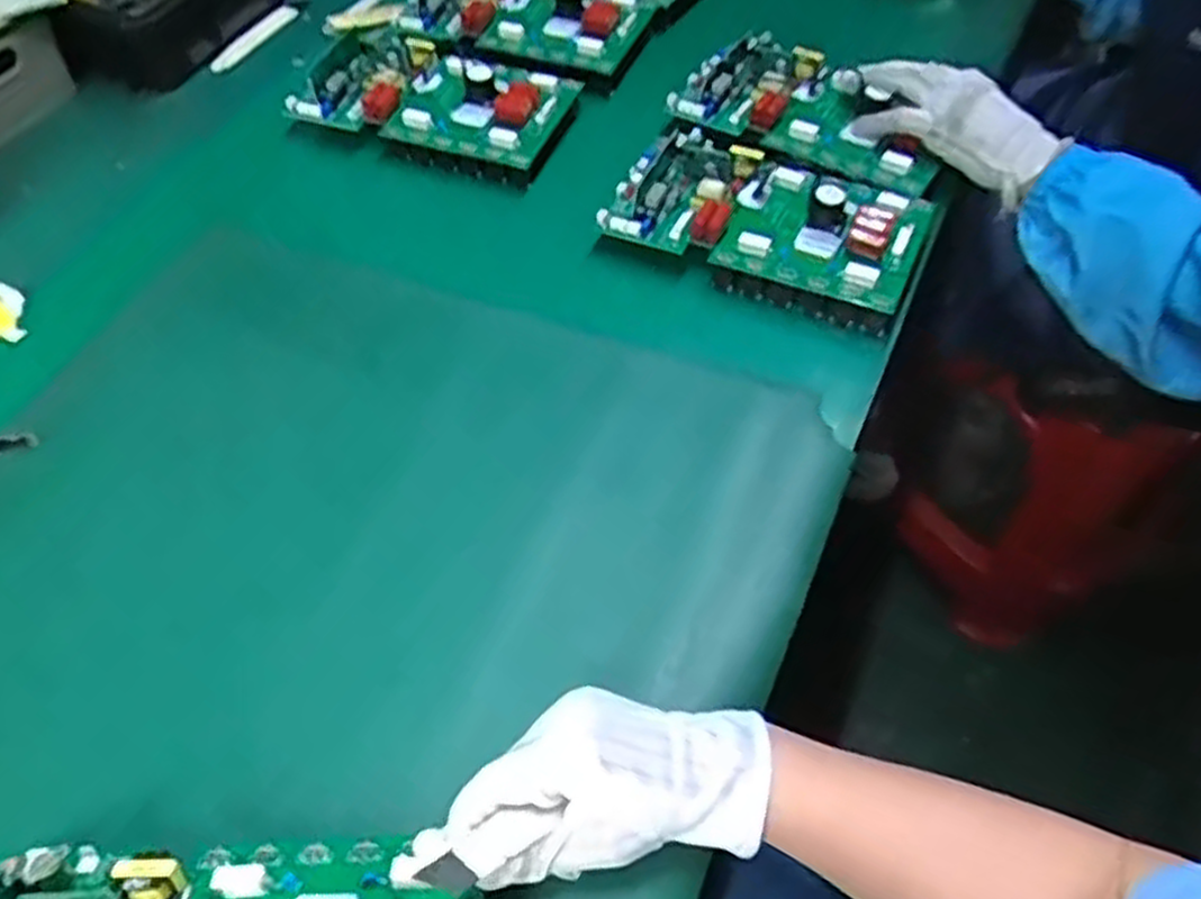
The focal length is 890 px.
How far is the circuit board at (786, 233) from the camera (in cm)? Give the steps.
Edges: (627, 173), (919, 257)
Actual size: about 23.8 cm
Size in pixels = sqrt((919 - 627)^2 + (257 - 173)^2) = 304 px
Depth = focal length * actual size / size in pixels = 890 * 23.8 / 304 = 69.7 cm
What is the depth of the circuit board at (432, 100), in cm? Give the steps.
Edges: (310, 70), (560, 139)
Actual size: about 22.8 cm
Size in pixels = sqrt((560 - 310)^2 + (139 - 70)^2) = 259 px
Depth = focal length * actual size / size in pixels = 890 * 22.8 / 259 = 78.3 cm
